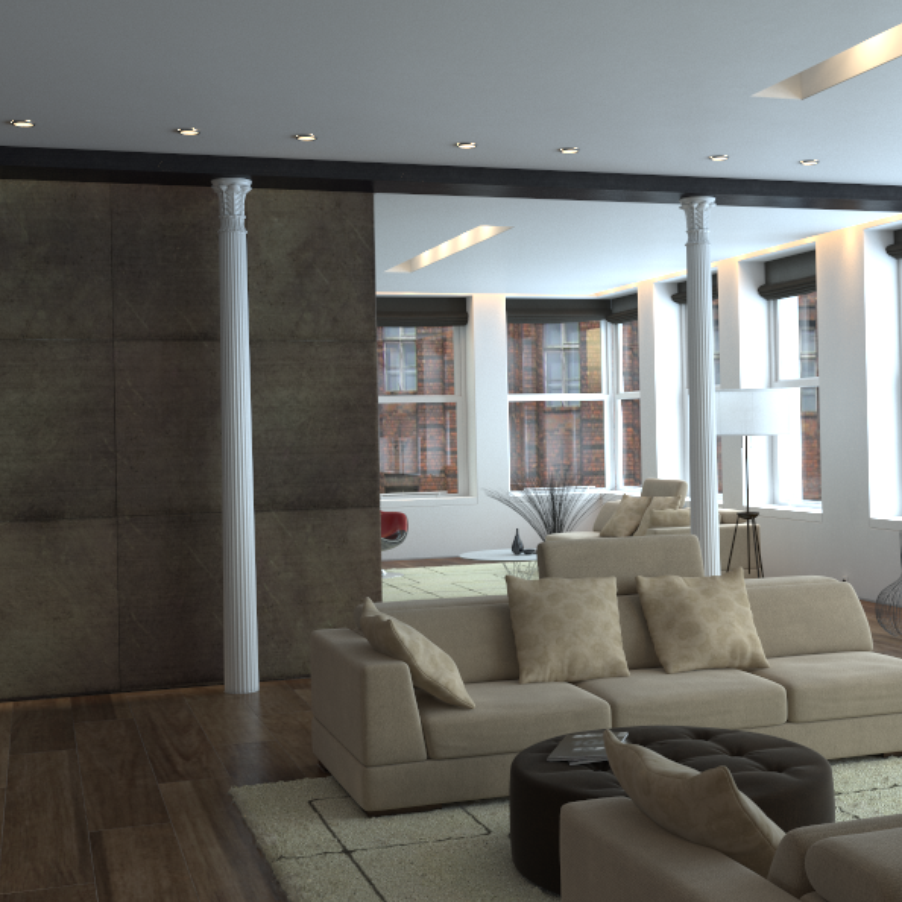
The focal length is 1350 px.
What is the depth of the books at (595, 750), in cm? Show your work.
Opposite edges: (557, 744), (625, 742)
Real size ≈ 23.0 cm
Size in pixels = √((625 - 557)² + (744 - 742)²) = 68 px
Distance from the camera = focal length × real size / size in pixels = 1350 × 23.0 / 68 = 456.6 cm
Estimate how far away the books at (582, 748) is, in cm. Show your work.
Opposite edges: (546, 760), (627, 732)
Real size ≈ 28.8 cm
Size in pixels = √((627 - 546)² + (760 - 732)²) = 86 px
Distance from the camera = focal length × real size / size in pixels = 1350 × 28.8 / 86 = 452.1 cm
